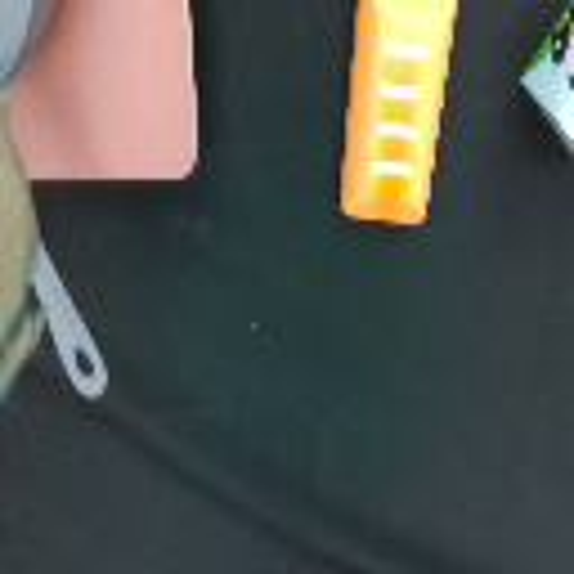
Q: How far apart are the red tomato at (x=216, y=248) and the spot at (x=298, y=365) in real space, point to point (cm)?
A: Red tomato not visible
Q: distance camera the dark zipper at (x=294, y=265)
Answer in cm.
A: Not in frame
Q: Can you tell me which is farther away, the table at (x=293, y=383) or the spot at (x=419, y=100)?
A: table at (x=293, y=383)
